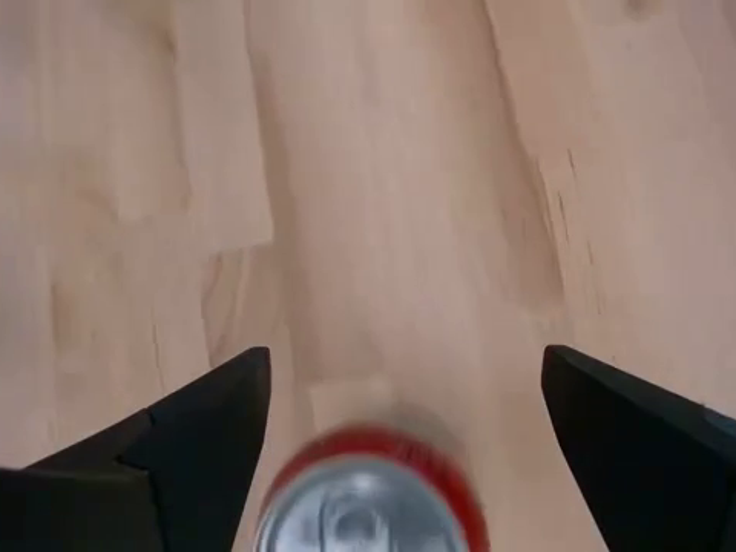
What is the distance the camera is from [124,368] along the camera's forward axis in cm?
26.6

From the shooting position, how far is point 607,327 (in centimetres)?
23.4

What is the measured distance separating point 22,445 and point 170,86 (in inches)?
8.63

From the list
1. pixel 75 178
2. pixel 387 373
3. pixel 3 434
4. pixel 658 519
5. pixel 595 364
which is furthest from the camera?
pixel 75 178

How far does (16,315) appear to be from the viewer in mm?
282

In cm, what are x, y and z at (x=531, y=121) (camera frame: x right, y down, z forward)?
(8.5, -8.0, 25.9)

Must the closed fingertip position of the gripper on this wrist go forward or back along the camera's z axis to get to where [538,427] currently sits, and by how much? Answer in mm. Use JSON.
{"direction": "forward", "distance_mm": 121}

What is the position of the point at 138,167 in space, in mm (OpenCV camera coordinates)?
(-134, -63, 290)

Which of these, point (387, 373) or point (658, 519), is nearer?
point (658, 519)

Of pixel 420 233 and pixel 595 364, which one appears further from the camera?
pixel 420 233

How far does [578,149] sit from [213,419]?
236 mm

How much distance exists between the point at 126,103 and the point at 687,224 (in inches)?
12.48

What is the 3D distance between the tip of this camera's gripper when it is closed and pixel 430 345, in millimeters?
138

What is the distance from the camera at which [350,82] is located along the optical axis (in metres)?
0.28

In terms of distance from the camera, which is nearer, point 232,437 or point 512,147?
point 232,437

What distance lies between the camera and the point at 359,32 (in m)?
0.29

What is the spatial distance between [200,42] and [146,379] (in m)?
0.20

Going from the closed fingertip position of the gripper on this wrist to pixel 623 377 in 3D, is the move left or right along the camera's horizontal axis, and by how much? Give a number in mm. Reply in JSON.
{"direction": "right", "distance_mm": 35}

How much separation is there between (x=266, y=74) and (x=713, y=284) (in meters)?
0.26

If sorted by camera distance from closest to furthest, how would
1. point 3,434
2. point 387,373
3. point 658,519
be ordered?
point 658,519 < point 387,373 < point 3,434

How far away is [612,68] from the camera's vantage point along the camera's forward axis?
25.9 centimetres

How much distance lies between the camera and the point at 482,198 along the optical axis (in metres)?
0.26

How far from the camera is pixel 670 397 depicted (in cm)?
7.7

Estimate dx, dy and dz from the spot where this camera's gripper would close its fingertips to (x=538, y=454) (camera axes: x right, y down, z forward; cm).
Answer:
(6.9, 6.3, 11.9)

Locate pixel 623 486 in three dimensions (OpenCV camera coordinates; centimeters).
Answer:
(4.1, 3.4, 7.9)

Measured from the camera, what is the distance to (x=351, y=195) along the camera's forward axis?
26.6cm

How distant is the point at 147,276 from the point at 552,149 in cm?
22.7
